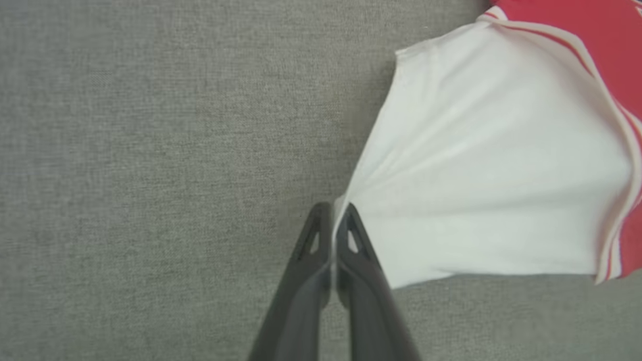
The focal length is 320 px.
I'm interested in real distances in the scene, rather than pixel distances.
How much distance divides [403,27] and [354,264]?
0.505 ft

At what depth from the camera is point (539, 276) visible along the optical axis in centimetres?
18.4

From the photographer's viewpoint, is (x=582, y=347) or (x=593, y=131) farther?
(x=582, y=347)

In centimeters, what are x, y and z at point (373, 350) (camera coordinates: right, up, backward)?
(1.0, -3.3, -6.1)

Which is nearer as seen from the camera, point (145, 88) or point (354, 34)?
point (145, 88)

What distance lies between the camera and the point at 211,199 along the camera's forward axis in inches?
5.99

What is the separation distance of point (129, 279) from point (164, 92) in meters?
0.089

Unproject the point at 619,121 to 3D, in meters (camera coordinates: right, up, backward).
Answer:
(0.150, 0.030, -0.157)

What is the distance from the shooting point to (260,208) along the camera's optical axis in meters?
0.156

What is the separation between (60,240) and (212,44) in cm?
11.5

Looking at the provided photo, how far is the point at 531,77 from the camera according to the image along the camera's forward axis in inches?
6.44

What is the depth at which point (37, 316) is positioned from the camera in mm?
134

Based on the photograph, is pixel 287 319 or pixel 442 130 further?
pixel 442 130

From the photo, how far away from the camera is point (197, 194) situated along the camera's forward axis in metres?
0.151

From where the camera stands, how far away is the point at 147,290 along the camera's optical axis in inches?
5.66

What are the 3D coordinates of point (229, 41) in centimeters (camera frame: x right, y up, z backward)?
(-4.6, 7.1, -16.4)

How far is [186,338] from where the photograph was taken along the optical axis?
0.146 m

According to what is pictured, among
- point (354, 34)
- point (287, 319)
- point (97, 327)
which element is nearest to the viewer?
point (287, 319)

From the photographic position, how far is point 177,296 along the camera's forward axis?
14.6 cm

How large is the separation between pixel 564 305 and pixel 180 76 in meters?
0.251

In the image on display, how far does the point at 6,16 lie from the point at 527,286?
0.306 m

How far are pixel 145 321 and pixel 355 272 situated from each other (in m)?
0.119

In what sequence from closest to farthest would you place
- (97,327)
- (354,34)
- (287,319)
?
(287,319), (97,327), (354,34)
